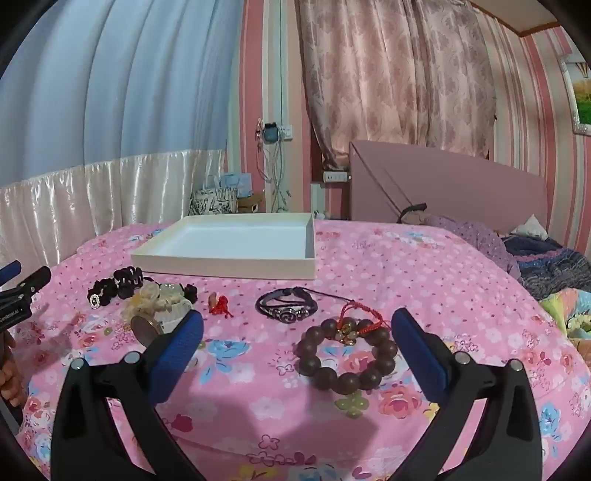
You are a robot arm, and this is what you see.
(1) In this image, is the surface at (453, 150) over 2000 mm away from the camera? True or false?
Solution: false
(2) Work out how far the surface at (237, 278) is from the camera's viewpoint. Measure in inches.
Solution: about 13.2 in
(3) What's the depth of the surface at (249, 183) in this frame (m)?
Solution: about 1.411 m
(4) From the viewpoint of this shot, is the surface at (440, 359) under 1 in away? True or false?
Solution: false
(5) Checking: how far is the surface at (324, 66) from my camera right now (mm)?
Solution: about 1076 mm
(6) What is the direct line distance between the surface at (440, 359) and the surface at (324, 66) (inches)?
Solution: about 59.7 in
